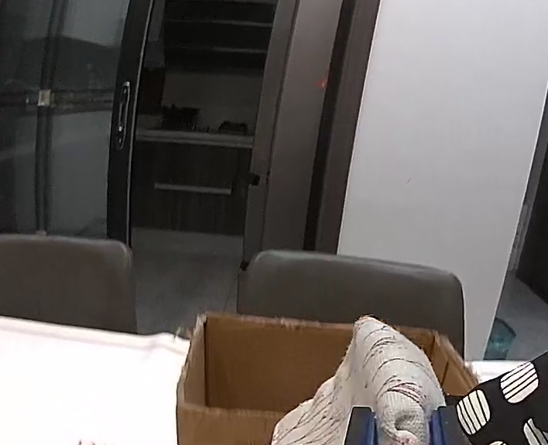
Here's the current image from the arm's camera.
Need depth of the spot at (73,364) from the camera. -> 59.7 cm or so.
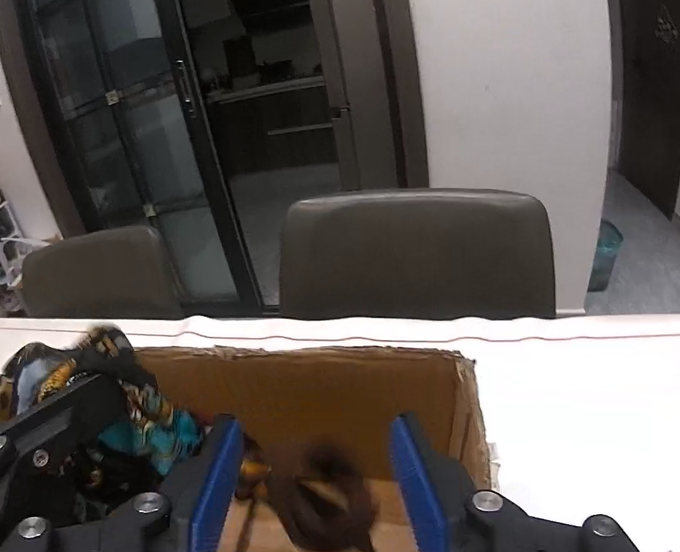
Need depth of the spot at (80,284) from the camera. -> 61.0 cm or so.
